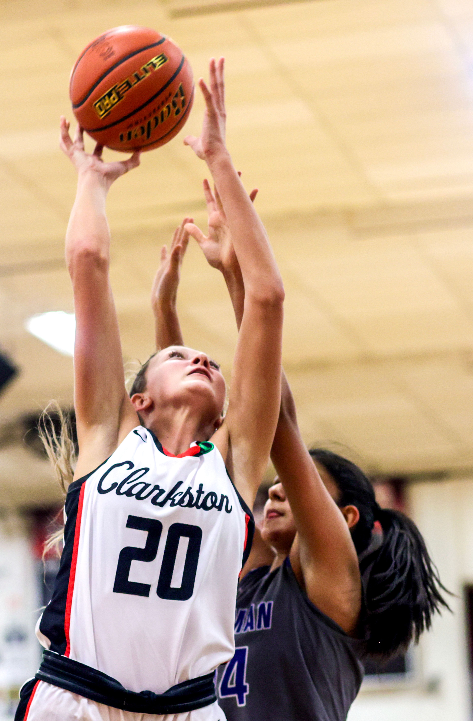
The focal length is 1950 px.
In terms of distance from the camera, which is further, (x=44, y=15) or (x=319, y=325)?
(x=319, y=325)

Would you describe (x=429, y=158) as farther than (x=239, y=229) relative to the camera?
Yes

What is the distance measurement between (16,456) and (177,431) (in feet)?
45.1

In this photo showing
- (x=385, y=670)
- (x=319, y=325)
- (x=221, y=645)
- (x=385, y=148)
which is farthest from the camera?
(x=385, y=670)

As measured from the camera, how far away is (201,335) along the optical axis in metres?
13.0

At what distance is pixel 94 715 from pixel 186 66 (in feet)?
6.45

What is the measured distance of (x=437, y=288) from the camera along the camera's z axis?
11375 millimetres

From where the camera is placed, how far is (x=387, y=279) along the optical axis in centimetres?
1121

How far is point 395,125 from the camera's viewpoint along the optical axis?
326 inches

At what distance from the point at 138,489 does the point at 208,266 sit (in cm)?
692

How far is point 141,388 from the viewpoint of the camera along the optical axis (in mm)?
4586

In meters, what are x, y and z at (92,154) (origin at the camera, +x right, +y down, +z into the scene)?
(-0.34, -0.48, 4.59)

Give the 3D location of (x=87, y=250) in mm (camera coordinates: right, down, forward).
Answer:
(-309, -228, 4051)

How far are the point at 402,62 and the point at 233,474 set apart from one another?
147 inches

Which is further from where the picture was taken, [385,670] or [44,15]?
[385,670]

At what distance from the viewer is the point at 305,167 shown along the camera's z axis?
9.02m

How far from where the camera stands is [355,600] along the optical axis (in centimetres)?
475

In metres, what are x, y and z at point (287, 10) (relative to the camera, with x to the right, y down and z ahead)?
(0.19, -1.26, 7.04)

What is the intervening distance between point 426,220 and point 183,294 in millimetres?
2111

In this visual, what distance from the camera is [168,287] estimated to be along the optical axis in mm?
5336

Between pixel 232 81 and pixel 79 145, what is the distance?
131 inches

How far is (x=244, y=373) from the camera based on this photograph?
165 inches

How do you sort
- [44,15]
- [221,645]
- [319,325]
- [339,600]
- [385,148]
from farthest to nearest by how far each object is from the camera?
1. [319,325]
2. [385,148]
3. [44,15]
4. [339,600]
5. [221,645]
